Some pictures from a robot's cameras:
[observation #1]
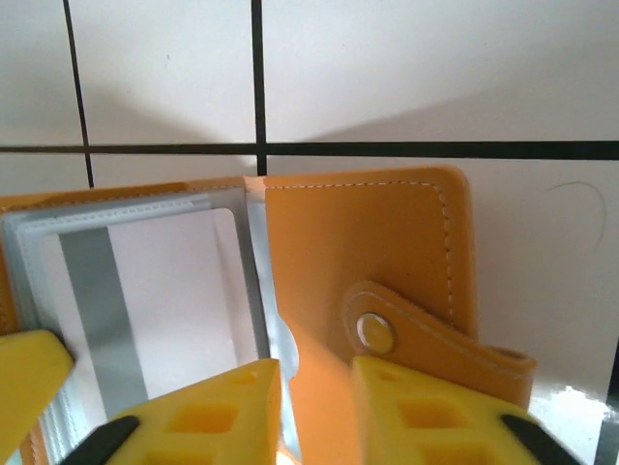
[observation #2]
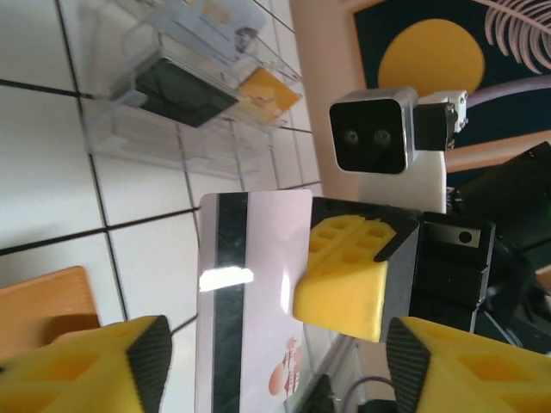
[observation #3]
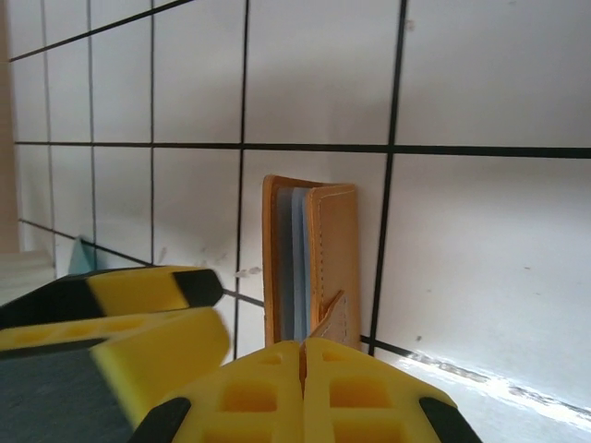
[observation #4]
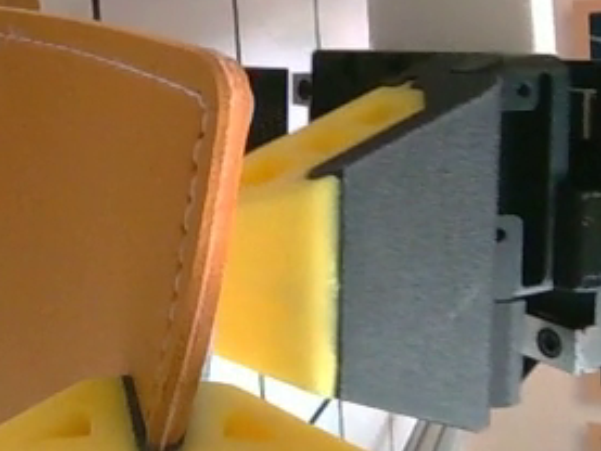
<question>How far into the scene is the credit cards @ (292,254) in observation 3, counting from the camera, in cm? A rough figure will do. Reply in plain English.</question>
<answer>Roughly 13 cm.</answer>
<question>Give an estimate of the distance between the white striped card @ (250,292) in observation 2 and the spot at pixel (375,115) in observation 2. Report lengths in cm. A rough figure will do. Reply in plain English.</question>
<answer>Best guess: 11 cm.</answer>
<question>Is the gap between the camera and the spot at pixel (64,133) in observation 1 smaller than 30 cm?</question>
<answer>yes</answer>
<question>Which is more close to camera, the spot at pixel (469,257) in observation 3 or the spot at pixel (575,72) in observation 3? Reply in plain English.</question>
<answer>The spot at pixel (575,72) in observation 3.</answer>
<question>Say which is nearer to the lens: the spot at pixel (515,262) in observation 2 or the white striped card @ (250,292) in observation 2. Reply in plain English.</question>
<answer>Should be the white striped card @ (250,292) in observation 2.</answer>
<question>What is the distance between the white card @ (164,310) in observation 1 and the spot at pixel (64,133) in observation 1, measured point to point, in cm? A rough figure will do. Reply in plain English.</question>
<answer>12 cm</answer>
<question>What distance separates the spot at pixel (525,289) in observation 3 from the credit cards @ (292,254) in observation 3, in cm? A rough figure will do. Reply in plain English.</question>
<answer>Around 10 cm.</answer>
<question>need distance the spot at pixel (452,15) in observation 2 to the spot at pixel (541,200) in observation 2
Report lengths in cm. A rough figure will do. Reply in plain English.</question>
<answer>About 55 cm apart.</answer>
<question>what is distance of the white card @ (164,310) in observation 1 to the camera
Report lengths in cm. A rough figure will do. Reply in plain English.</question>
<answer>The camera is 12 cm from the white card @ (164,310) in observation 1.</answer>
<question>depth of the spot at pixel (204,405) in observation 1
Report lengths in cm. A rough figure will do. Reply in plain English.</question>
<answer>Approximately 7 cm.</answer>
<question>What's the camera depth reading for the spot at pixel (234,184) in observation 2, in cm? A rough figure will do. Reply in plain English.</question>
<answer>About 41 cm from the camera.</answer>
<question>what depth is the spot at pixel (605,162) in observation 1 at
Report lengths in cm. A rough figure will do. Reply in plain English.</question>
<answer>Depth: 8 cm.</answer>
